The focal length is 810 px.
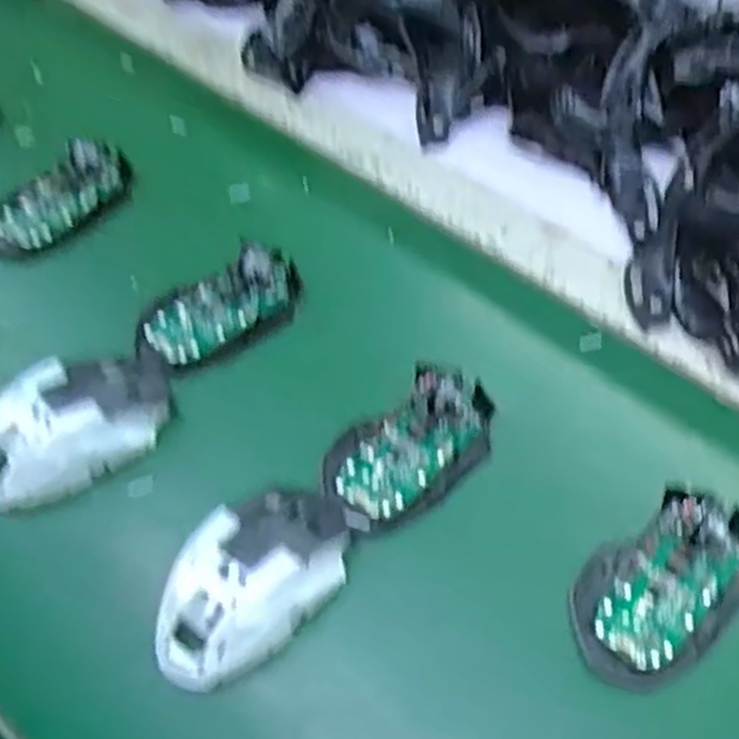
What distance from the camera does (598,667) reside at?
1.259 ft

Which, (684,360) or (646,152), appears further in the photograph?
(646,152)

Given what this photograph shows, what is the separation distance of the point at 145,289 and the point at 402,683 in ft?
1.091

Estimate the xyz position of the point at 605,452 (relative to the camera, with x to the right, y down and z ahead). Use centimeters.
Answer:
(14.2, 4.9, 47.2)

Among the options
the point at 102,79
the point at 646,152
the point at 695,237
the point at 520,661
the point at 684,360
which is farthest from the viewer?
the point at 102,79

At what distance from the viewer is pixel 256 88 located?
29.57 inches

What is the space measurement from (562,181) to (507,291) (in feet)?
0.393

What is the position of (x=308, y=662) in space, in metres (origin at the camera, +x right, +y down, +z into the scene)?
(-0.031, 0.152, 0.417)

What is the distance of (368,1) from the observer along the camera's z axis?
0.754 metres

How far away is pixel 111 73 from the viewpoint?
798 millimetres

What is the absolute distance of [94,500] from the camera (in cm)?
50.6

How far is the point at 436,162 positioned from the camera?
0.662 m

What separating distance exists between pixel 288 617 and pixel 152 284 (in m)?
0.275

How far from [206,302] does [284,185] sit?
133 millimetres

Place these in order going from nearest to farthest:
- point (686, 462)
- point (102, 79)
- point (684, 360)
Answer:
point (686, 462)
point (684, 360)
point (102, 79)

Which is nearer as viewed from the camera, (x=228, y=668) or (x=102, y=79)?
(x=228, y=668)

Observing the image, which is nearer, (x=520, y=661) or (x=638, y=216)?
(x=520, y=661)

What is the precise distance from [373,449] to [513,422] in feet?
0.285

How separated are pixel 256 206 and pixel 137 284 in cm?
10.6

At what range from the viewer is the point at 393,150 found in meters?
0.674

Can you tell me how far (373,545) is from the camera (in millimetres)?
448

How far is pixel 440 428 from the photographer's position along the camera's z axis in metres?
0.478

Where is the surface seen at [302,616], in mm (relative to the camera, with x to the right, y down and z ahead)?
(-34, 129, 423)
